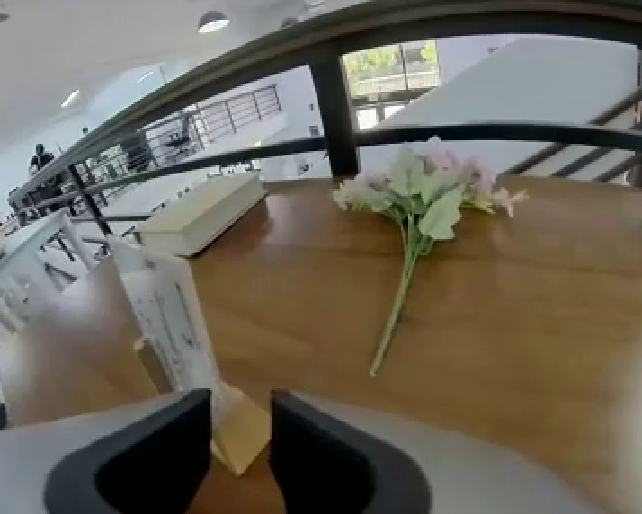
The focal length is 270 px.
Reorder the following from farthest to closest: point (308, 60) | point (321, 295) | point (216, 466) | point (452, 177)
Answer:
1. point (308, 60)
2. point (452, 177)
3. point (321, 295)
4. point (216, 466)

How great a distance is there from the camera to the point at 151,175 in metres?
0.827

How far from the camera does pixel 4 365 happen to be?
0.706ft

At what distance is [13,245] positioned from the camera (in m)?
0.711

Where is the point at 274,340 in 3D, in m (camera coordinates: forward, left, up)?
(0.227, 0.038, -0.072)

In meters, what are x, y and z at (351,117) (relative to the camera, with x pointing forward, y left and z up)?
(0.510, -0.069, 0.270)

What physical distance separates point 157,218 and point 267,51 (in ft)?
1.263

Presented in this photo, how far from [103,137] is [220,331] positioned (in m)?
0.993

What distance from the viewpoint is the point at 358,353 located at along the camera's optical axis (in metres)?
0.206

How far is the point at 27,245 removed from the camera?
740 mm

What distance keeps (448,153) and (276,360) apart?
11.80 inches

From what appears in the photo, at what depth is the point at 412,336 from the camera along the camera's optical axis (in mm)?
210

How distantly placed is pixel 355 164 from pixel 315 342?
436mm

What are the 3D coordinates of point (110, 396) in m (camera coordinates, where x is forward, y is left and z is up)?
(0.188, 0.189, -0.136)

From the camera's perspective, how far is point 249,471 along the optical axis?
0.464ft

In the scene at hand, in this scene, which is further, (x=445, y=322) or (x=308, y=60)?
(x=308, y=60)

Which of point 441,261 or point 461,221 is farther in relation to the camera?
point 461,221

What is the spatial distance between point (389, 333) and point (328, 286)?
3.26 inches

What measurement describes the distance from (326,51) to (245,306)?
45.6 cm

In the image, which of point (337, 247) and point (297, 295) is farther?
point (337, 247)

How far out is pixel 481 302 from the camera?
22.4 centimetres

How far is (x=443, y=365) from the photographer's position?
0.611 feet

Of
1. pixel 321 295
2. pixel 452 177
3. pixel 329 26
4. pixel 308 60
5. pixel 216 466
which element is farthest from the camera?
pixel 308 60
